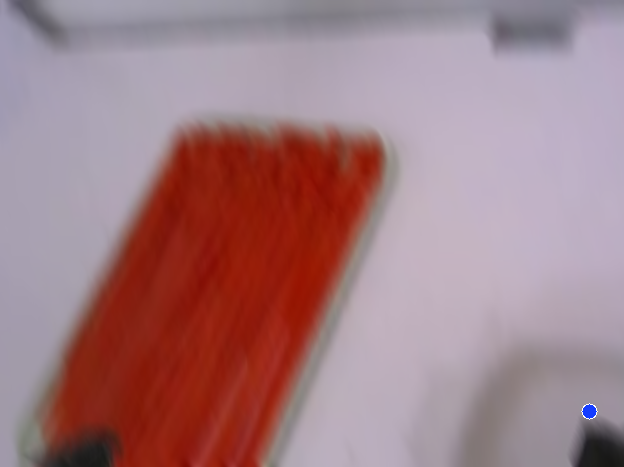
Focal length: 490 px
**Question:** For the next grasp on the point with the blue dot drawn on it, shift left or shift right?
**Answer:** Right.

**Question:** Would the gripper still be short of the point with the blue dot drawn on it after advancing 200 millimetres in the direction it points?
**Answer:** no

